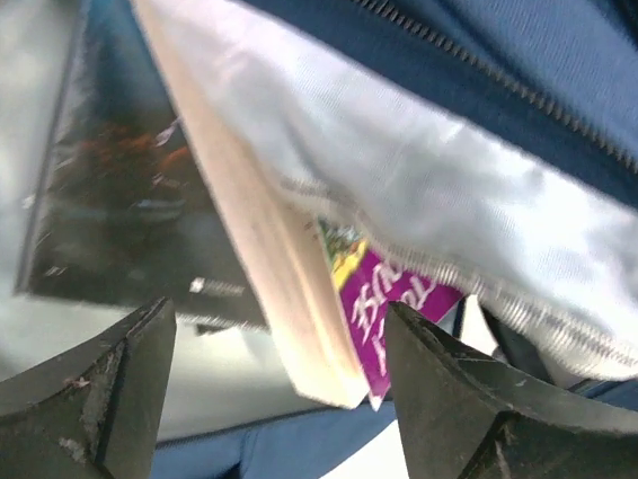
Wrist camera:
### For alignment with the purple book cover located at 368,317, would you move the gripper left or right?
Right for the purple book cover located at 368,317.

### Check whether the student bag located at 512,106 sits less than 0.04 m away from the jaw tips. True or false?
false

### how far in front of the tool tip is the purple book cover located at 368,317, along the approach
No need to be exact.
0.02 m forward.

